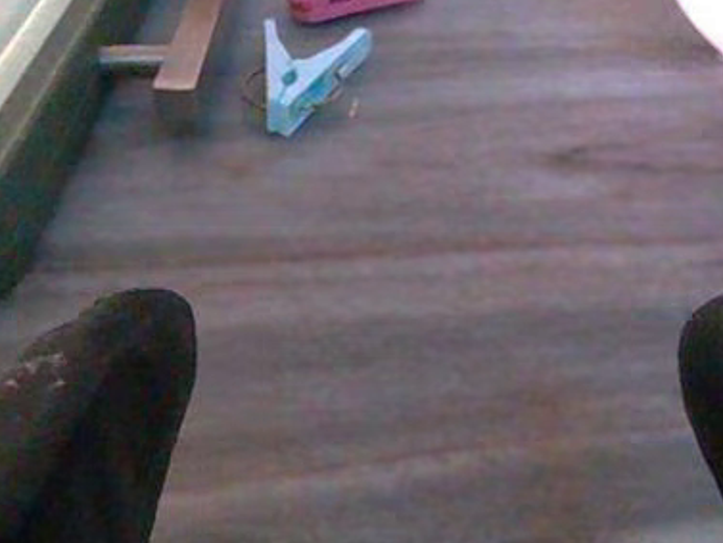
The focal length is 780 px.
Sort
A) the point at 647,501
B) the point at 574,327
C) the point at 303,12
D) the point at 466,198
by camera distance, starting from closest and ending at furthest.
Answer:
the point at 647,501 < the point at 574,327 < the point at 466,198 < the point at 303,12

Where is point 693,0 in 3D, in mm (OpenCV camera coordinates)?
(93, -75, 215)

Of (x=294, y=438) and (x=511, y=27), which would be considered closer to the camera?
(x=294, y=438)

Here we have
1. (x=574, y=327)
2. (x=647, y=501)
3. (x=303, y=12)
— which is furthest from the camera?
(x=303, y=12)

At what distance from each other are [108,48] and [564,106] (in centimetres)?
12.7

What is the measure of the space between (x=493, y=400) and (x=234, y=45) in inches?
5.92

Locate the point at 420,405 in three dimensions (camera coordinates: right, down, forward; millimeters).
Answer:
(11, 25, 143)

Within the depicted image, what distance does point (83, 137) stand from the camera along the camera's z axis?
0.201 metres

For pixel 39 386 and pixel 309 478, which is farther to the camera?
pixel 309 478

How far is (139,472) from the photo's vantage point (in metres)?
0.082

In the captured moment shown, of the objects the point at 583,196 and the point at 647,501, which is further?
the point at 583,196

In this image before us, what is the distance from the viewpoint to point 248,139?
0.677 feet

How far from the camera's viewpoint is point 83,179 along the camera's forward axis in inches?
7.55

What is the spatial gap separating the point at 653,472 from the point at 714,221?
78 millimetres

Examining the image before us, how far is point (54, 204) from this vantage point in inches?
7.18

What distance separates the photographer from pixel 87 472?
2.74 inches

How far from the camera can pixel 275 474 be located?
0.433ft

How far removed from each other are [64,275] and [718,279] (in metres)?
0.141

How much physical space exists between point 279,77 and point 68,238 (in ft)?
0.235

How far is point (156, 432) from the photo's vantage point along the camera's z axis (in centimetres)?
8.8

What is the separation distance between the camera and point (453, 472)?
13.3cm

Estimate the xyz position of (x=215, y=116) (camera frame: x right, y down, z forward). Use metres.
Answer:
(-0.039, -0.042, 0.213)
